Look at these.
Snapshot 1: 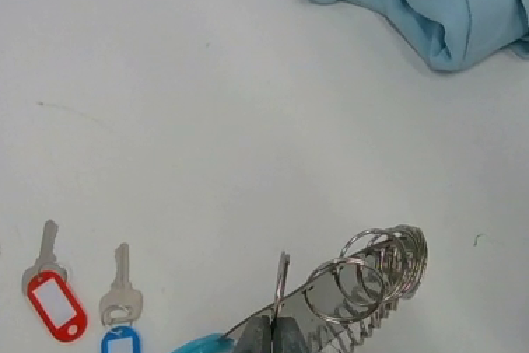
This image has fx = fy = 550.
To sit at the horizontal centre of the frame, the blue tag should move right.
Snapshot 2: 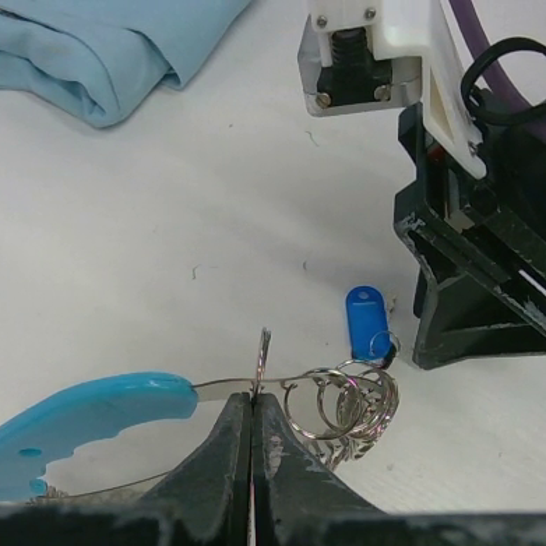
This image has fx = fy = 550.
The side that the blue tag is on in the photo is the right.
